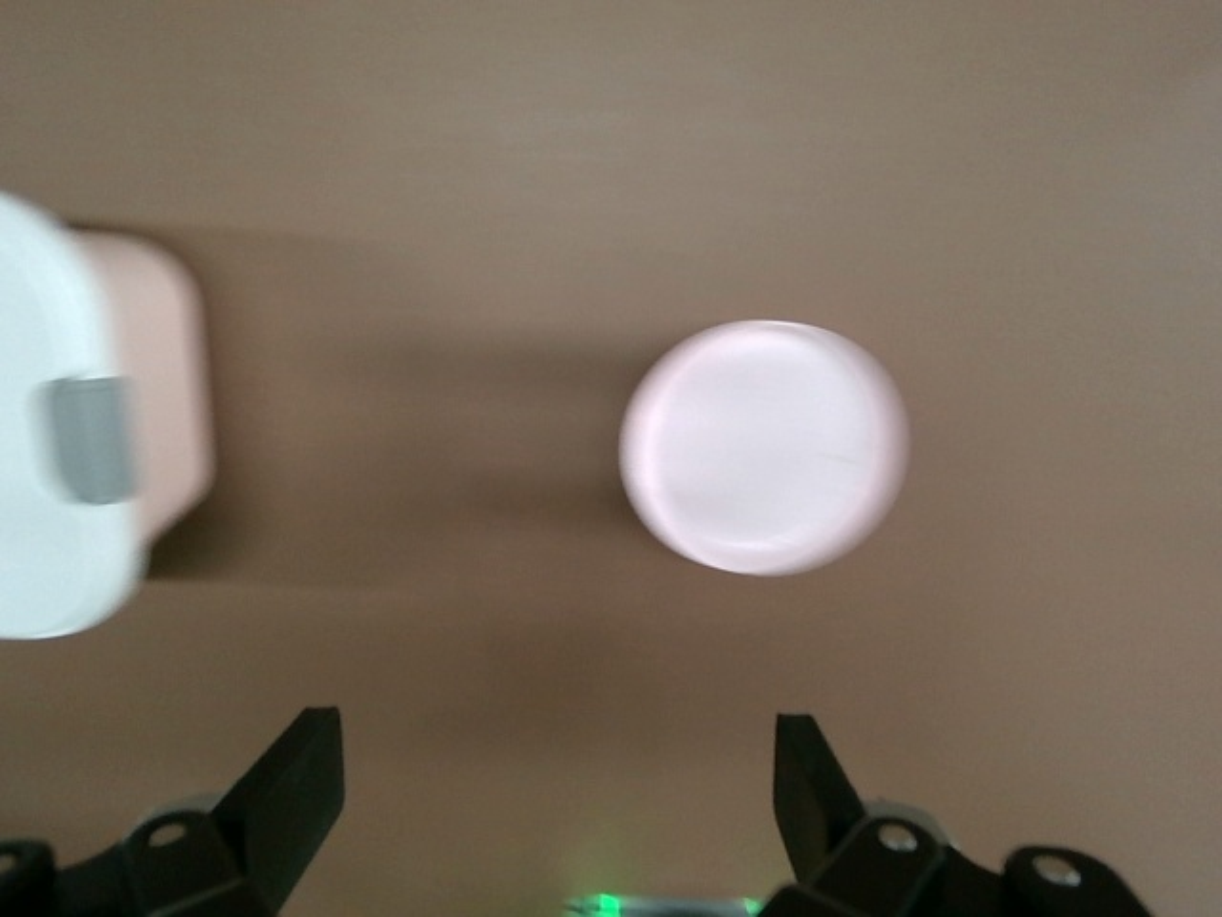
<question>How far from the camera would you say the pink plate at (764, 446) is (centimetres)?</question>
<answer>About 53.8 centimetres</answer>
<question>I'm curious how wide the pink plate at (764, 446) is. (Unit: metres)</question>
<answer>About 0.213 metres</answer>
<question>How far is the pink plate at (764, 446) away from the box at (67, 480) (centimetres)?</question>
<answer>About 42.5 centimetres</answer>
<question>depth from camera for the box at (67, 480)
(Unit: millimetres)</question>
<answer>About 382 millimetres</answer>
